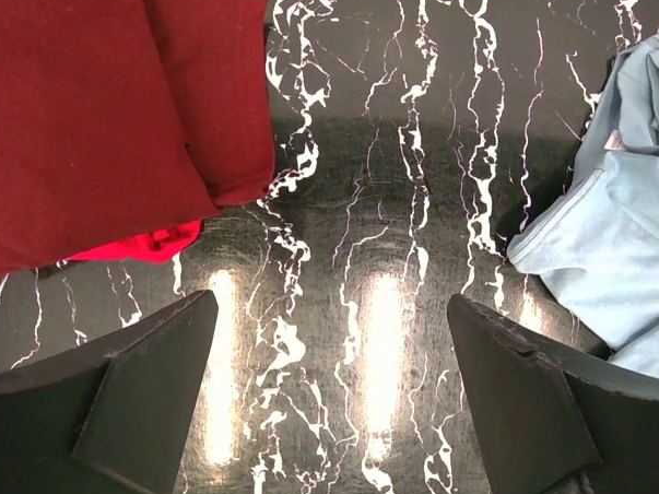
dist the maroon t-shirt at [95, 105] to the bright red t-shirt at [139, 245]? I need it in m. 0.102 m
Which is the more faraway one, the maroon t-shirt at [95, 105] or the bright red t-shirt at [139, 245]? the bright red t-shirt
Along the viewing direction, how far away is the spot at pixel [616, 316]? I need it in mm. 370 mm
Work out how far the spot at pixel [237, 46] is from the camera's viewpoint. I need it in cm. 30.5 cm
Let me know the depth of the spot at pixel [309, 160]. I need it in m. 0.345 m
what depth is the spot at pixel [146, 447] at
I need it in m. 0.098 m
